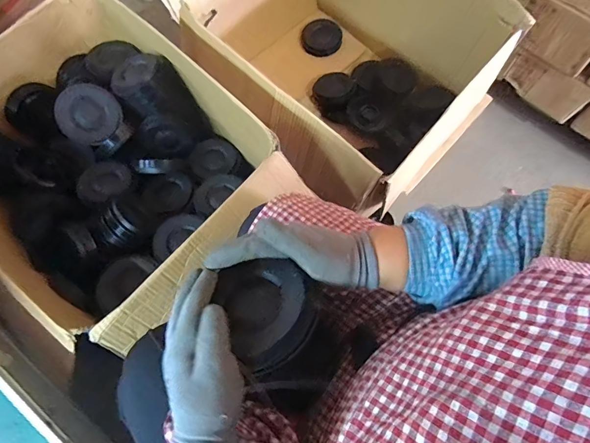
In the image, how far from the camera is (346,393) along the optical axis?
1.171 ft

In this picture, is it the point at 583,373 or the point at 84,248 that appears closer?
the point at 583,373

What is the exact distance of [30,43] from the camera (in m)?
0.815

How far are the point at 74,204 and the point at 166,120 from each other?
0.261 m

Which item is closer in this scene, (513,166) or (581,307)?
(581,307)

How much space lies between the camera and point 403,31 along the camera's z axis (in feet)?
3.281

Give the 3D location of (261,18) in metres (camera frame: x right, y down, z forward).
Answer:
(-0.094, -0.566, 1.035)

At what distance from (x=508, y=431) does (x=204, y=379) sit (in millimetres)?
209

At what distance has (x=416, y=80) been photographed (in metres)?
1.068

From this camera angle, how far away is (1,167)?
74.4 cm

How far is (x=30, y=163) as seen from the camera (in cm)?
79.9

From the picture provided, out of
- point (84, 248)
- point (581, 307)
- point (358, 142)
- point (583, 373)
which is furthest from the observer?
point (358, 142)

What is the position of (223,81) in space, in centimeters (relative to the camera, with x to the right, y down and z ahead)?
(-16.2, -31.8, 84.2)

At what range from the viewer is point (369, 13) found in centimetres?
102.8

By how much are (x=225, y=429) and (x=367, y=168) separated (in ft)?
1.652

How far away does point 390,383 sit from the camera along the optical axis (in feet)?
0.942

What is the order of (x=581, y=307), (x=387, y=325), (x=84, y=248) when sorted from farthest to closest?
(x=84, y=248)
(x=387, y=325)
(x=581, y=307)

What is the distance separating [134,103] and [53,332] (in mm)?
479

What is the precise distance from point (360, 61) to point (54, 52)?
2.540ft

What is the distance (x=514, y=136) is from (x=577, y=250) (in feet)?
4.456

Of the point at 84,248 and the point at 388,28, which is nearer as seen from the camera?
the point at 84,248

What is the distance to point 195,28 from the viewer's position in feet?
2.529

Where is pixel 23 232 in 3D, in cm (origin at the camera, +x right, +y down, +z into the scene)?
(-56.8, 2.2, 77.6)
